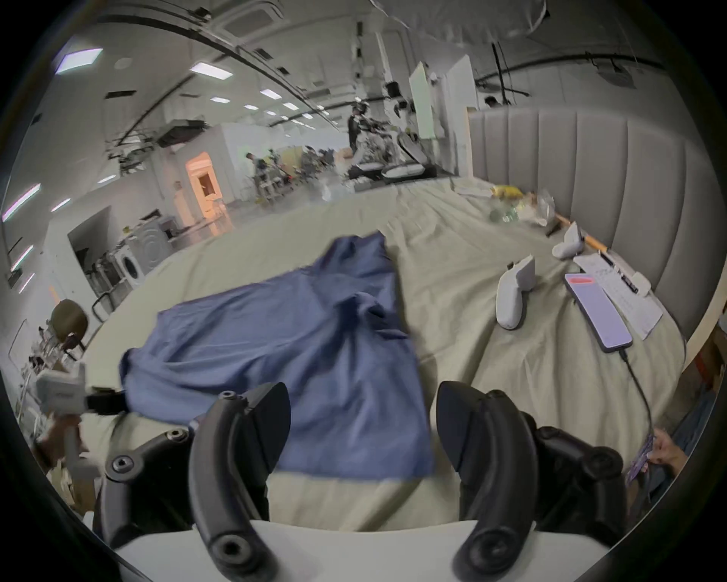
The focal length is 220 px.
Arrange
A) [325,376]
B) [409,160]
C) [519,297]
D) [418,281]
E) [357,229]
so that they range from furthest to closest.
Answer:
1. [409,160]
2. [357,229]
3. [418,281]
4. [519,297]
5. [325,376]

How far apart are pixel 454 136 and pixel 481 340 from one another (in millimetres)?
3560

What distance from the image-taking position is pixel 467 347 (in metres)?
0.225

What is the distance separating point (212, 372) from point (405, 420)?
277 mm

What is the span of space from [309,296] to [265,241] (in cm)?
42.9

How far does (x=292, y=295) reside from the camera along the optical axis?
1.213ft

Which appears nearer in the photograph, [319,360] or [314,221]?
[319,360]

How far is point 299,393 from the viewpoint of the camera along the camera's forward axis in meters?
0.203

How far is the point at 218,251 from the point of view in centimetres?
72.0

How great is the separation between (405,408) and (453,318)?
144mm

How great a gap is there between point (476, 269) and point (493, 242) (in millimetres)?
114

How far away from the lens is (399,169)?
2.496 meters

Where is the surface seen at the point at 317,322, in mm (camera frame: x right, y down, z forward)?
(-65, 44, 298)

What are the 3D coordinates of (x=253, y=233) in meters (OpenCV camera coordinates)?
(-0.448, -0.233, 0.782)

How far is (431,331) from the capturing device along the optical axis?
0.840ft

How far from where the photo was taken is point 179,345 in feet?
0.973

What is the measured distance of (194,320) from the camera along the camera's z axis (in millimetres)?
357

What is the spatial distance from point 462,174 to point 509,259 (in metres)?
3.175

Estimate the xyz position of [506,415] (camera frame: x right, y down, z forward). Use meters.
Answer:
(0.053, 0.046, 0.060)

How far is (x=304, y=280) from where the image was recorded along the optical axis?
38.9 centimetres

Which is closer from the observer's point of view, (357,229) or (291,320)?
(291,320)

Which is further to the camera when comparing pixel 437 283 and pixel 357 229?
pixel 357 229

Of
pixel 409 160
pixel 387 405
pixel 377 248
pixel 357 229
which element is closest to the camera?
pixel 387 405
